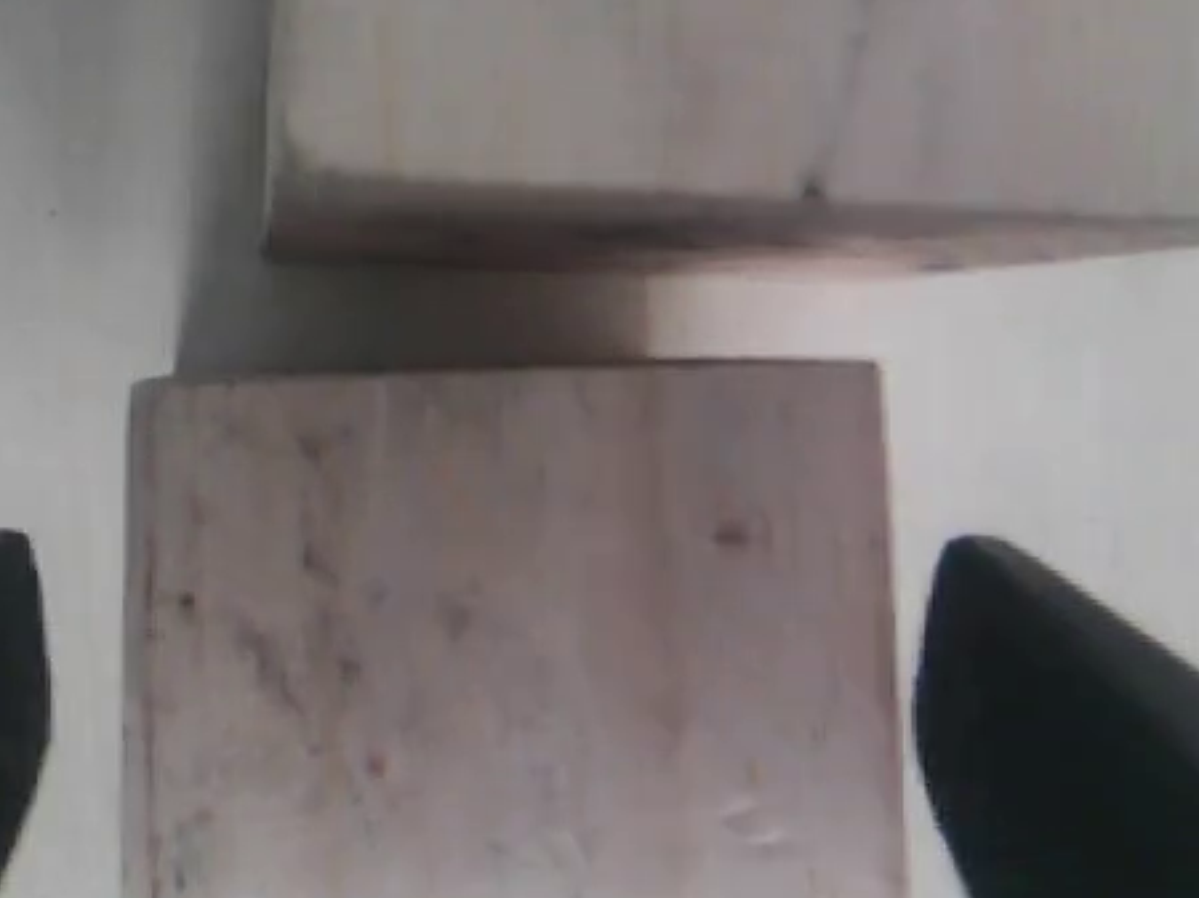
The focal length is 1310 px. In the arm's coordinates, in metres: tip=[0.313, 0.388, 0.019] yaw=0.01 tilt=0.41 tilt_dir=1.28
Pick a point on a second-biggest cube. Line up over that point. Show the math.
Second-biggest cube: pixel (502, 662)
Where the gripper would land: (475, 612)
Offset right in the image ≈ -0.002 m
Offset up in the image ≈ 0.001 m
Image right, in the arm's axes = (cos(yaw), sin(yaw)) = (cos(0.01), sin(0.01)) = (1.000, 0.010)
Image up, in the arm's axes = (-sin(yaw), cos(yaw)) = (-0.010, 1.000)
Move = offset right · image right + offset up · image up = -0.002 · (1.000, 0.010) + 0.001 · (-0.010, 1.000) = (-0.002, 0.001) m
Target = tip + move = (0.313, 0.388) + (-0.002, 0.001) = (0.311, 0.389) m
Length of the move = √((-0.002)² + 0.001²) = 0.002 m
Lined up before moving (within 0.02 m)? 0.002 < 0.02, so yes
